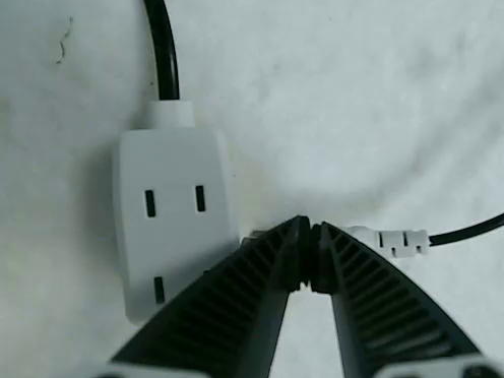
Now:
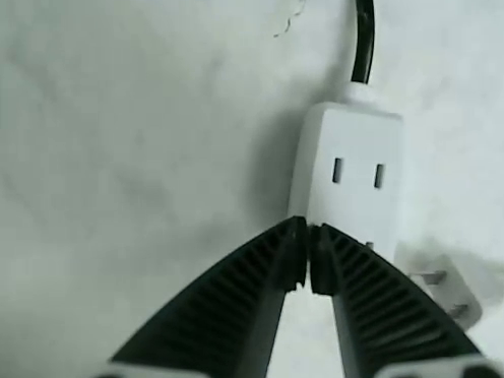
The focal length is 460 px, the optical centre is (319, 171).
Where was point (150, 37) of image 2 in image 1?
out of view
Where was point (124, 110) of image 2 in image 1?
out of view
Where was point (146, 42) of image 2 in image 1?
out of view
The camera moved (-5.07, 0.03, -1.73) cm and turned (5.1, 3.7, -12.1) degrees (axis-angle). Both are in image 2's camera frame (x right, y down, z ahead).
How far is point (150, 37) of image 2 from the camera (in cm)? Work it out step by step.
Match in image 1: out of view, so can't triangulate
Estimated depth ≈ 14.0 cm
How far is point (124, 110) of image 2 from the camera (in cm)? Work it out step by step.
Match in image 1: out of view, so can't triangulate
Estimated depth ≈ 14.2 cm
